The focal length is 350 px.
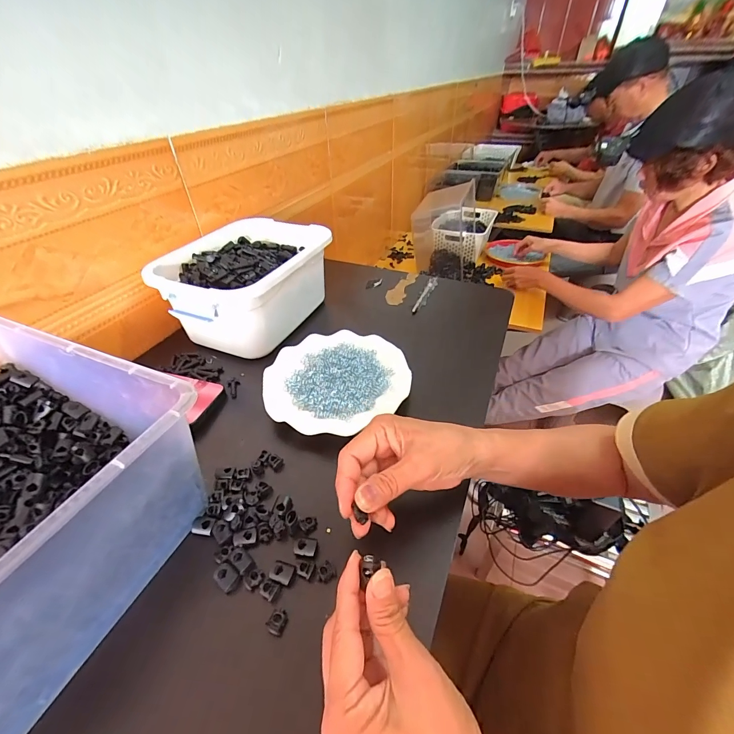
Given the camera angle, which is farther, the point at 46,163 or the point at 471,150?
the point at 471,150

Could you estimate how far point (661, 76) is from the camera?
1130mm

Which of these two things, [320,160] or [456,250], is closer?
[320,160]

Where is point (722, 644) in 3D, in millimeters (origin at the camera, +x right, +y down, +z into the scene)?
(162, 127, 159)

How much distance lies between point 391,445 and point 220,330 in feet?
1.043

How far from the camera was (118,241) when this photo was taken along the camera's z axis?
18.18 inches

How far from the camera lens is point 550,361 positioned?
3.568 ft

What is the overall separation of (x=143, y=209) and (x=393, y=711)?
23.14 inches

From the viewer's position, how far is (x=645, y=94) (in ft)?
3.786

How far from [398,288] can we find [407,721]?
0.575 m

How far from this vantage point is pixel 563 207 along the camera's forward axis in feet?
4.875

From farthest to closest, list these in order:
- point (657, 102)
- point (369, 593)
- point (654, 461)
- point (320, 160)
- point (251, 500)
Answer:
point (657, 102) > point (320, 160) > point (251, 500) > point (654, 461) > point (369, 593)

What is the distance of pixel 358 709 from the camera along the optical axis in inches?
7.26

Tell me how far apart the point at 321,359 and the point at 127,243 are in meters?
0.304

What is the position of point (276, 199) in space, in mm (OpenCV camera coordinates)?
(-187, -345, 722)

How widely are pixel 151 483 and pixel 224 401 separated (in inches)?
7.96

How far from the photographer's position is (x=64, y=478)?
0.329m

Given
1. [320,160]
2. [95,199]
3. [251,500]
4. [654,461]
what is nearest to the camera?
[654,461]

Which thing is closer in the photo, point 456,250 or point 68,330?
point 68,330

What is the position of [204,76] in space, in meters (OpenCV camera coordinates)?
(-0.504, -0.900, 1.082)

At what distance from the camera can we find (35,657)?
21.5 centimetres

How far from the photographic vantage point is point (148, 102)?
3.879ft

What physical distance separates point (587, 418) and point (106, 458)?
3.999ft
